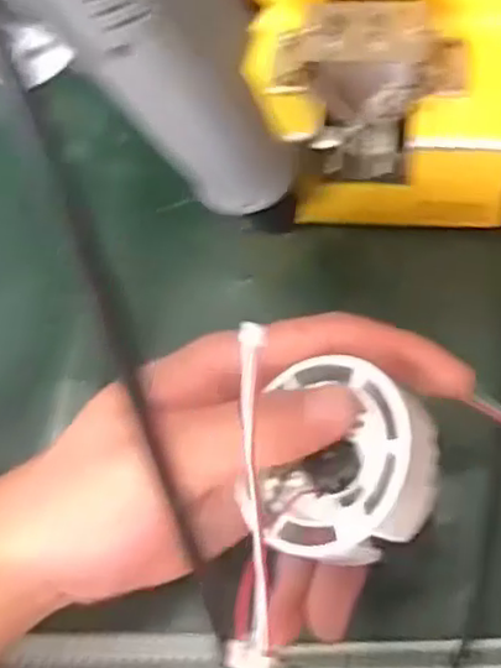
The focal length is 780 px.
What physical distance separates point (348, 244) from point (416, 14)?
0.414 feet

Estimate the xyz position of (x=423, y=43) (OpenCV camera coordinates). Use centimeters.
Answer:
(6.0, -10.2, 25.6)

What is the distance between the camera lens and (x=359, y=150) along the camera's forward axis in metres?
0.283

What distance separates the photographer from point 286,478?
23.7 cm

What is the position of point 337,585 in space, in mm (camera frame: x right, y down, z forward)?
(27, 70, 241)

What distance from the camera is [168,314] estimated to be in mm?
370

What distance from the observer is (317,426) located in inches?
9.00

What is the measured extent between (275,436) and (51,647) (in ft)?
0.476

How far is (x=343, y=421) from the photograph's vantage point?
0.230 m

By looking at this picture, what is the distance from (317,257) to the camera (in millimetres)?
365

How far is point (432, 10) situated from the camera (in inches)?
10.70

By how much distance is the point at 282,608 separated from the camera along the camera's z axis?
24.6 cm

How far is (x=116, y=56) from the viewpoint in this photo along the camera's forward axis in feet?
0.562

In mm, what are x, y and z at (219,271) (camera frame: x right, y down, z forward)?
(-13, -31, 371)

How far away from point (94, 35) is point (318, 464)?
5.37 inches
